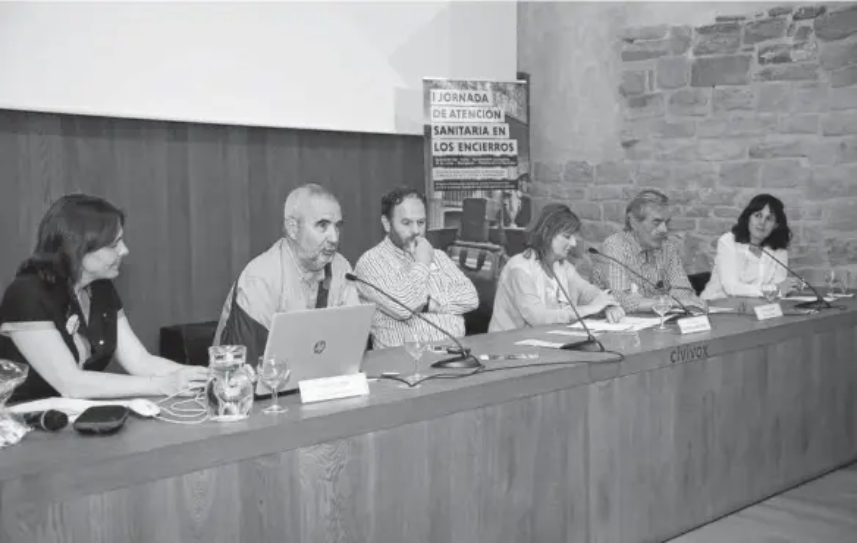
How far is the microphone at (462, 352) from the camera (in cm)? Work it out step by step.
Edges: (353, 273), (457, 368)
True size across the line of sight ≈ 40.3 cm
Size in the image = √((457 - 353)² + (368 - 273)²) = 141 px
Focal length ≈ 980 px
Depth = focal length × true size / size in the image = 980 × 40.3 / 141 = 280.1 cm
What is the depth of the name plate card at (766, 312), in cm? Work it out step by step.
Edges: (754, 314), (781, 308)
True size across the line of sight ≈ 11.1 cm
Size in the image = √((781 - 754)² + (314 - 308)²) = 28 px
Depth = focal length × true size / size in the image = 980 × 11.1 / 28 = 388.5 cm
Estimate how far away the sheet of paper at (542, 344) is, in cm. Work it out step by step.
Edges: (517, 341), (563, 345)
True size across the line of sight ≈ 15.6 cm
Size in the image = √((563 - 517)² + (345 - 341)²) = 46 px
Depth = focal length × true size / size in the image = 980 × 15.6 / 46 = 332.3 cm
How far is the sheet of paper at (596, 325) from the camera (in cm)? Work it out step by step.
Edges: (569, 324), (632, 326)
True size across the line of sight ≈ 23.9 cm
Size in the image = √((632 - 569)² + (326 - 324)²) = 63 px
Depth = focal length × true size / size in the image = 980 × 23.9 / 63 = 371.8 cm
